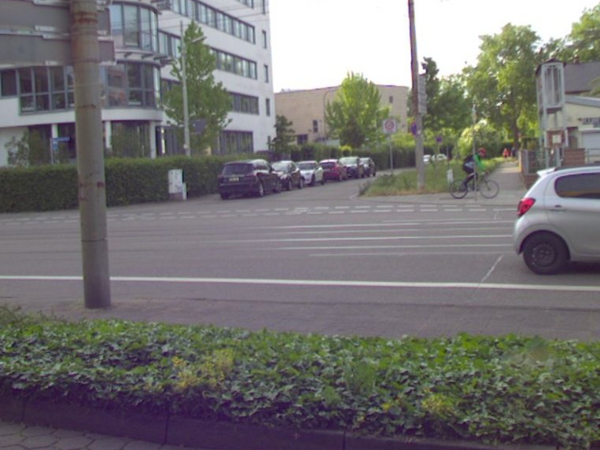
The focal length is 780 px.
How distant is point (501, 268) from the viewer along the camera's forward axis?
11.2 meters

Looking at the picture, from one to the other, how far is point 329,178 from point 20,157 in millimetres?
20450

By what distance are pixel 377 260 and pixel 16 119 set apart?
33.0m

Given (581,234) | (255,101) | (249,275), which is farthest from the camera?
(255,101)

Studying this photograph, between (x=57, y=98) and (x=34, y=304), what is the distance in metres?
40.2

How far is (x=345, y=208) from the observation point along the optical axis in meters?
26.9

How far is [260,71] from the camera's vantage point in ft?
233

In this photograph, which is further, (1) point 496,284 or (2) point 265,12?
(2) point 265,12

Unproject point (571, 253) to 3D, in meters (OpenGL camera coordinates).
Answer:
(3.61, -0.35, -10.79)

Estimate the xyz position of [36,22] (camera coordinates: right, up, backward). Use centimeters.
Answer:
(-307, 228, -881)

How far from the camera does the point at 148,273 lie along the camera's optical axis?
42.1ft

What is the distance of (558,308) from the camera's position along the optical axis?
324 inches

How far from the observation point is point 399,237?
16356 millimetres

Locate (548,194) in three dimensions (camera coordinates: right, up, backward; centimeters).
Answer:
(334, 41, -1084)

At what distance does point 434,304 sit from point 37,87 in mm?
41165

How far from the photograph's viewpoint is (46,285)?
12353 mm

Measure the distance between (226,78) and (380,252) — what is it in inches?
1969

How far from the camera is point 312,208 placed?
90.4ft

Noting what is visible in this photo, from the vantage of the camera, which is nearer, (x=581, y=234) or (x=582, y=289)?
(x=582, y=289)

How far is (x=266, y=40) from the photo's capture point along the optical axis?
72987 mm

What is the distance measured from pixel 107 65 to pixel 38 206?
937 inches

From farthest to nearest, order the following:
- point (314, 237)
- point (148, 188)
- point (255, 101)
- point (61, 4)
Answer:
1. point (255, 101)
2. point (148, 188)
3. point (314, 237)
4. point (61, 4)

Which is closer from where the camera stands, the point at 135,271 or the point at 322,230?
the point at 135,271
